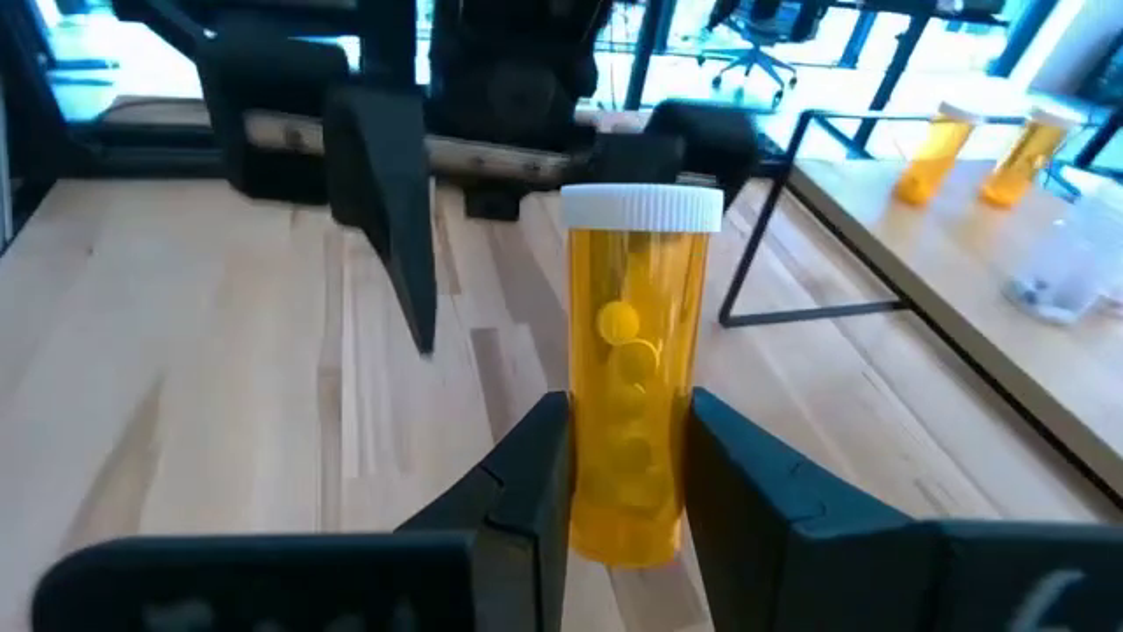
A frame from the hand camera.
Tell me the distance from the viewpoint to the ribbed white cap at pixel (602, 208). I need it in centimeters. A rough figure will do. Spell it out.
nine centimetres

